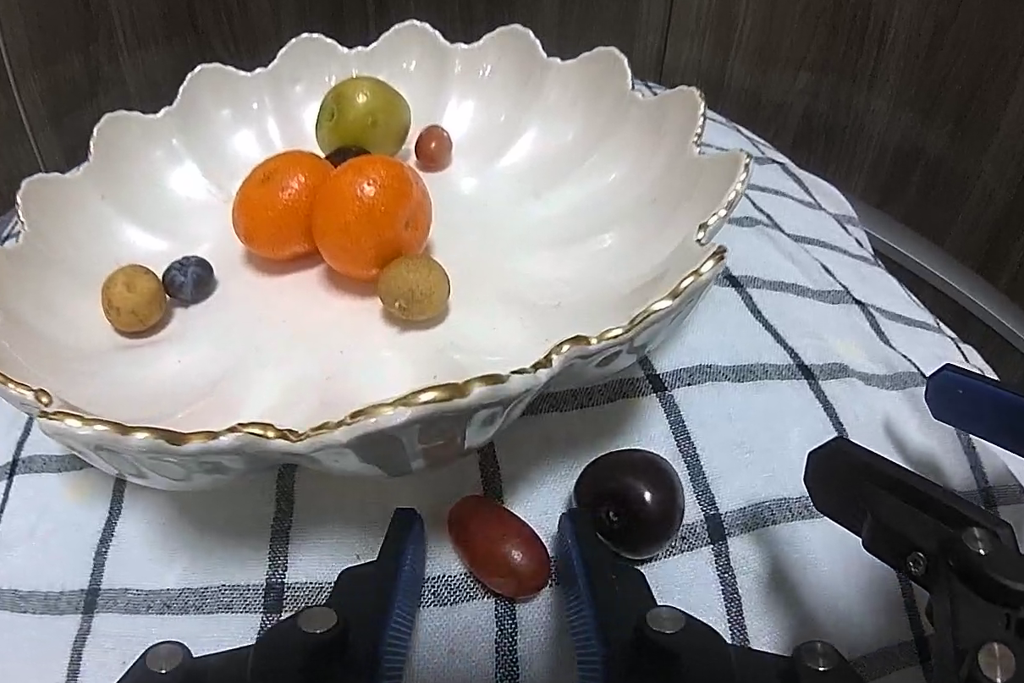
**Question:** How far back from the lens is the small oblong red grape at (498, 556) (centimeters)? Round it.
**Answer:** Roughly 12 centimeters.

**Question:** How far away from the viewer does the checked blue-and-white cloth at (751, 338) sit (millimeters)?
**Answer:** The depth is 177 millimeters.

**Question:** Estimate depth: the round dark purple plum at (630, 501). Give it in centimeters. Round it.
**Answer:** Maybe 12 centimeters.

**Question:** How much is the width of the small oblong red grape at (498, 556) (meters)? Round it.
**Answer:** 0.02 meters

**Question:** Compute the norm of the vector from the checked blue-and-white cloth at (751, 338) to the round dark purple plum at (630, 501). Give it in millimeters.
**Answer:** Estimated: 100 millimeters.

